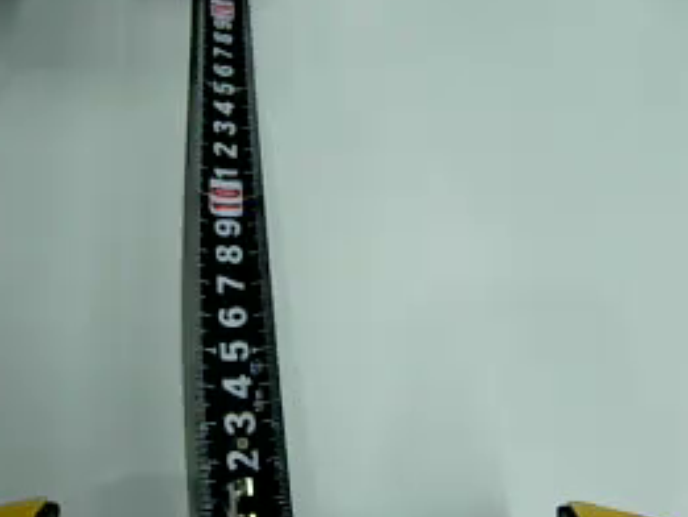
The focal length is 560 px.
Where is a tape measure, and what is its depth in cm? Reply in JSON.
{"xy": [238, 460], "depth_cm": 13.4}
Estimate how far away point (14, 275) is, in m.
0.169
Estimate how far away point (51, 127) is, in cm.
20.0
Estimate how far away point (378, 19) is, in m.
0.239
